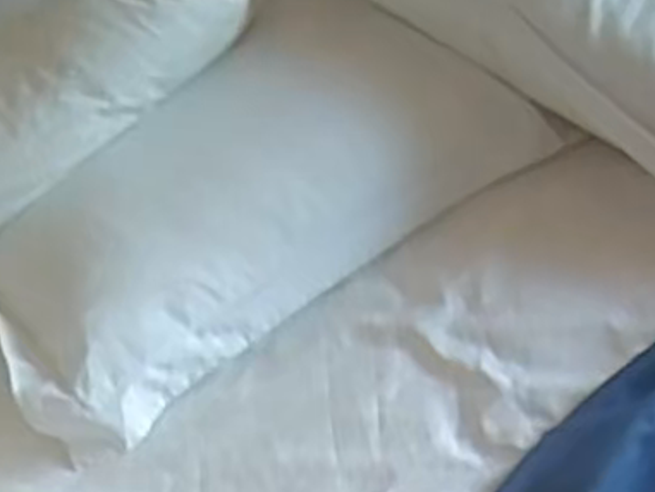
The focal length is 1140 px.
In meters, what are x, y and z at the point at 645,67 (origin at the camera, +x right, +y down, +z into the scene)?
(0.319, -0.181, 1.130)

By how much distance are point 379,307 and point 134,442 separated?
26.7 centimetres

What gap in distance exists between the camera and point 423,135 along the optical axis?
1.271 m

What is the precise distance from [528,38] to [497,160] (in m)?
0.147

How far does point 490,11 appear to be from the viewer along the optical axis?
1.212m

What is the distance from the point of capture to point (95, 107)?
1192 mm

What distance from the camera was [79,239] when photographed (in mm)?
1141

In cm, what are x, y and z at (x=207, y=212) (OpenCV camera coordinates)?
(-11.1, -3.1, 114.6)

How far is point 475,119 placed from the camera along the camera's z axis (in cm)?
127.4

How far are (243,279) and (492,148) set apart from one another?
32.9cm

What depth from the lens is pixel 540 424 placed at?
100.3 cm

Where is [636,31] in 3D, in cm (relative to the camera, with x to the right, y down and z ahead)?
(31.2, -21.8, 113.9)

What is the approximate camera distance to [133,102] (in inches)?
47.96

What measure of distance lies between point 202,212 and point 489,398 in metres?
0.332

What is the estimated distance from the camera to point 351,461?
101.3 centimetres

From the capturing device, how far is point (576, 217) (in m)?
1.211
